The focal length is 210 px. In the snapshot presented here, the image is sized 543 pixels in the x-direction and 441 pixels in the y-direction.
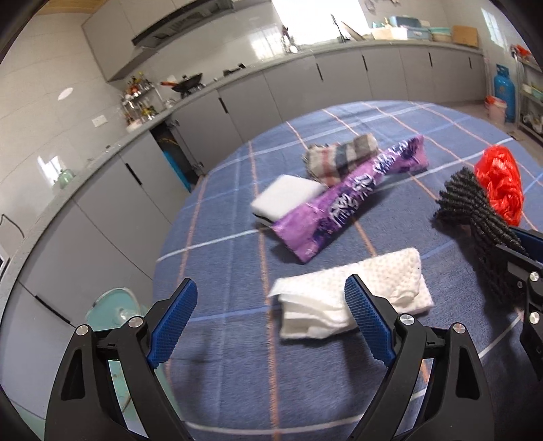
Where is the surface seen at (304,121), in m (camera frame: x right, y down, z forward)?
(0.077, -0.217, 0.409)

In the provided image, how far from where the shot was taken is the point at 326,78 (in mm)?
1380

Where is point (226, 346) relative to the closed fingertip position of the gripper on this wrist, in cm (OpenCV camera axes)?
(-3.1, 5.7, 0.3)

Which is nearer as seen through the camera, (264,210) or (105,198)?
(264,210)

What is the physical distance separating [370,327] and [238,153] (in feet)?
1.25

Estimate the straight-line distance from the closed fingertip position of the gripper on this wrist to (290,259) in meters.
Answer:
0.06

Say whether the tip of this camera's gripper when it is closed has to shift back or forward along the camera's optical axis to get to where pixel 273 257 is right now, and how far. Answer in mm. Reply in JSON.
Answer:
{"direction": "forward", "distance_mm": 60}

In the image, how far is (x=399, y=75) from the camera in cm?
129.9

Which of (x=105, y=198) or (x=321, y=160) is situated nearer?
(x=321, y=160)

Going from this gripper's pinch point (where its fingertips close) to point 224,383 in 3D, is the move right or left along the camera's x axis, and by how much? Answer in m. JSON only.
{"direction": "left", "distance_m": 0.030}

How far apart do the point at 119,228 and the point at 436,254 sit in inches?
40.62

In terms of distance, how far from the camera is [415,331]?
0.06 meters

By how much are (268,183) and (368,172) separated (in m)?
0.14

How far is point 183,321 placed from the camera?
9.1 cm

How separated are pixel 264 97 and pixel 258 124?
0.24 m

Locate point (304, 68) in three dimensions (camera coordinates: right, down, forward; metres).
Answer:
(0.282, -1.226, 1.322)

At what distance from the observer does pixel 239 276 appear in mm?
184

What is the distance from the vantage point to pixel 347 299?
0.11 meters

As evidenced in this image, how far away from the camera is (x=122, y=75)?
1.41m

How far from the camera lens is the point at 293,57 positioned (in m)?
1.25

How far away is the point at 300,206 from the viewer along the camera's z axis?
190mm

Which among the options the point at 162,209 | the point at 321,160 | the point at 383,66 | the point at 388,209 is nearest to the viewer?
the point at 388,209

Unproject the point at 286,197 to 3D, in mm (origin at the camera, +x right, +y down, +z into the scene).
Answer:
(17, -25, 207)

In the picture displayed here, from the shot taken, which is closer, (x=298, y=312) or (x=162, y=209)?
(x=298, y=312)

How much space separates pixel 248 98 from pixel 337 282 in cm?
171.3

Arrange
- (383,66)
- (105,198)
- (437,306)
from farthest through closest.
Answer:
(383,66)
(105,198)
(437,306)

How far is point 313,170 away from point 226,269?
0.472ft
